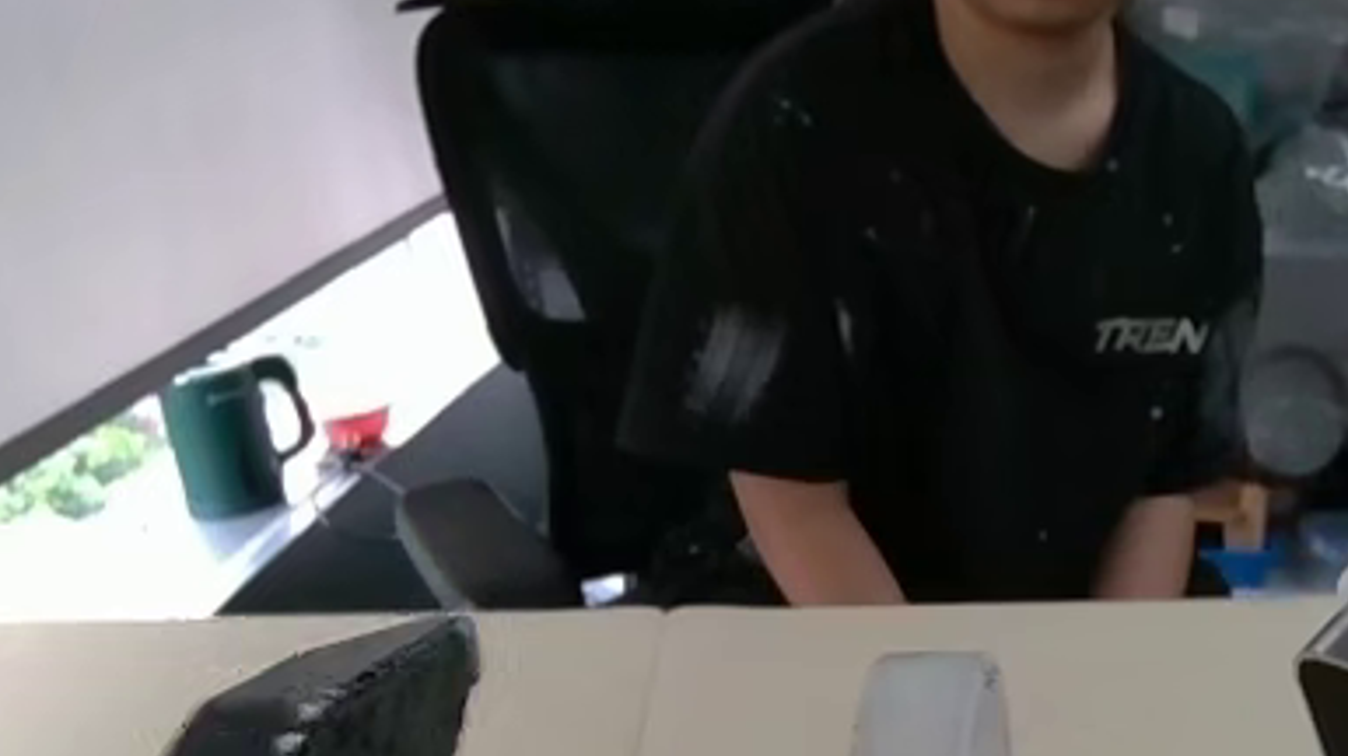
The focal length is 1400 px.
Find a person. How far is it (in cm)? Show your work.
Position in the image: (1031, 246)
Edge pixels: (691, 164), (1251, 164)
Span in pixels = 1251 − 691 = 560 px
Physical span ≈ 36.5 cm
Depth = focal length × physical span ÷ span in pixels = 1400 × 36.5 ÷ 560 = 91.2 cm
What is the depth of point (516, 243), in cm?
114.3
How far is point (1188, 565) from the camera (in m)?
0.972
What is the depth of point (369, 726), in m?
0.083
